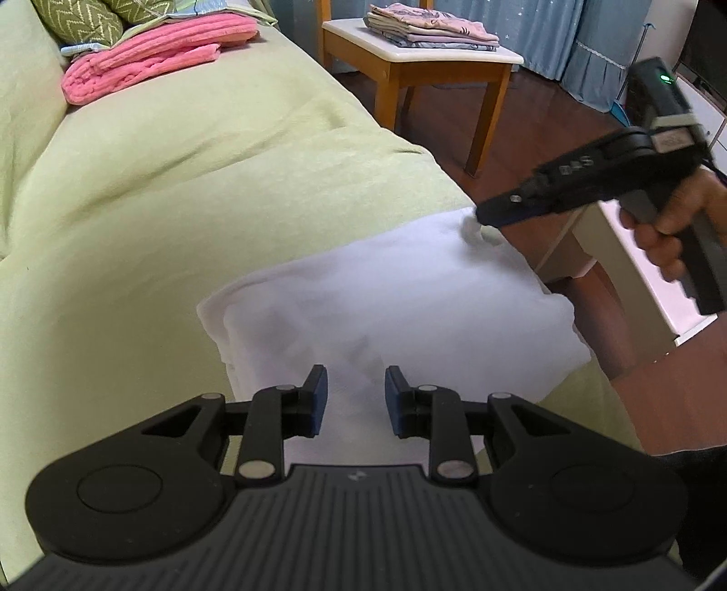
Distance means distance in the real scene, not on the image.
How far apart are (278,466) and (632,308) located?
1.878 ft

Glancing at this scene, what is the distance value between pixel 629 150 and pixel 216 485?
22.9cm

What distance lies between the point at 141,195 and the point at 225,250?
0.158 meters

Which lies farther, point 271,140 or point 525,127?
point 525,127

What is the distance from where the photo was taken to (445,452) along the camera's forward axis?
0.213ft

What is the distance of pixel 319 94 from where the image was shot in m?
0.419

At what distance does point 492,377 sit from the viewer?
0.189 m

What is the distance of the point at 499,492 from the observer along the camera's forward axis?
5.0cm

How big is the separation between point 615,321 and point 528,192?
780mm

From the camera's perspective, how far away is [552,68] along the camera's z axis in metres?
1.481

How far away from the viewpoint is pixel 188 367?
0.207 meters

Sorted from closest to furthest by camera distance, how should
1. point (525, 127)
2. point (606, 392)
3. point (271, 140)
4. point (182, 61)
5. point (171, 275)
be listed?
point (606, 392)
point (171, 275)
point (271, 140)
point (182, 61)
point (525, 127)

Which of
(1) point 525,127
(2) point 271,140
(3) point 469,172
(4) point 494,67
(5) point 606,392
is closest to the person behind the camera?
(5) point 606,392

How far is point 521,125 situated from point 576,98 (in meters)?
0.793

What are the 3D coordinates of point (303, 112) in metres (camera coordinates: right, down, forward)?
(-0.069, -0.229, 0.391)

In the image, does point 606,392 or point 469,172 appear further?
point 469,172

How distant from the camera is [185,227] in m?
0.278

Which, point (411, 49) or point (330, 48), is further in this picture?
point (330, 48)

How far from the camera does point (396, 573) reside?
35 millimetres

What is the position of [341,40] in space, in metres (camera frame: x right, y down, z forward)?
(-0.040, -0.619, 0.671)

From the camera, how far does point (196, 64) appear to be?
0.496m

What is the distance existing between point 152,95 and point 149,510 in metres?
0.628

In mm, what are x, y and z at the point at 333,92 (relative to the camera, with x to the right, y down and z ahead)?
(-34, -287, 430)
